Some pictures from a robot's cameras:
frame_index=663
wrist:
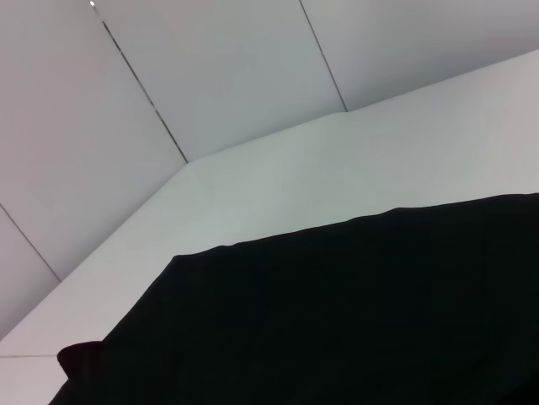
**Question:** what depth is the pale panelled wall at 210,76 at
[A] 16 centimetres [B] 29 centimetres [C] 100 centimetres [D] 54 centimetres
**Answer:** C

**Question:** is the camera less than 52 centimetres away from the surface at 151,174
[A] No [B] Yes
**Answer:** A

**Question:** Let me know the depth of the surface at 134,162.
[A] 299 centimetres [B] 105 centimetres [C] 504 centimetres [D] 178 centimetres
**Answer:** B

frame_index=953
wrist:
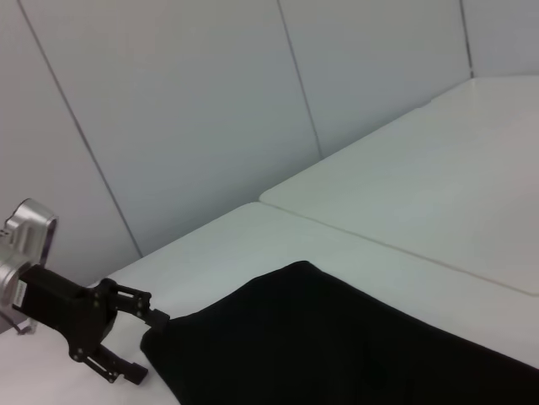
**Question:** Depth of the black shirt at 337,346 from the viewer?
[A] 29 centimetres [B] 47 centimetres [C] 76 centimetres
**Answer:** B

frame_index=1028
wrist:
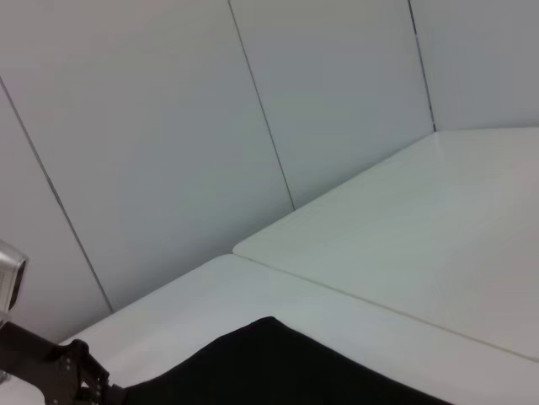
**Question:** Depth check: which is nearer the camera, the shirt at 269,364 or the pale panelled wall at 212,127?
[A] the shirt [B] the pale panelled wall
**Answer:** A

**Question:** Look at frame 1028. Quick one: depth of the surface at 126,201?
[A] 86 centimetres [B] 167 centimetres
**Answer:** A

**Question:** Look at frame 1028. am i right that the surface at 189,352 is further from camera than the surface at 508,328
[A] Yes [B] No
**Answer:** A

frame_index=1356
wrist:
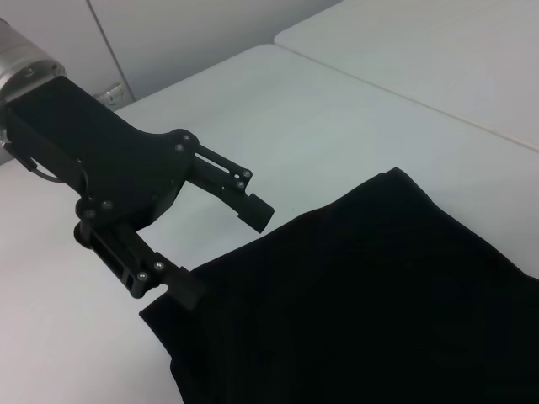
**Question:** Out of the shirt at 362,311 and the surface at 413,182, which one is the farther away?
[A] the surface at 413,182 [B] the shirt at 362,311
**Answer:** A

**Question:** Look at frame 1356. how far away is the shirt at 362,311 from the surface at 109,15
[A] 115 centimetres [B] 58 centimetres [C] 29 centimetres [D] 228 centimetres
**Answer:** B

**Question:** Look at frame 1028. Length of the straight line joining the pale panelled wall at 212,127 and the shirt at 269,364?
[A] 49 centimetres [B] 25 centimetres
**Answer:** A

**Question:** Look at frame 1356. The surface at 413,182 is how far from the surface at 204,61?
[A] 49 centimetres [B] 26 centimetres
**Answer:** A

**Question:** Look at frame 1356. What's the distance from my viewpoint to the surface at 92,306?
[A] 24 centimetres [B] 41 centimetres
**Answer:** B

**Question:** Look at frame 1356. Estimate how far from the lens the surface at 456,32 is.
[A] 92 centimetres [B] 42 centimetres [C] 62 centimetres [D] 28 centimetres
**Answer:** C

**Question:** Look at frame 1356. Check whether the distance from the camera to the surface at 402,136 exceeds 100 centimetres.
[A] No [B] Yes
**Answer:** A

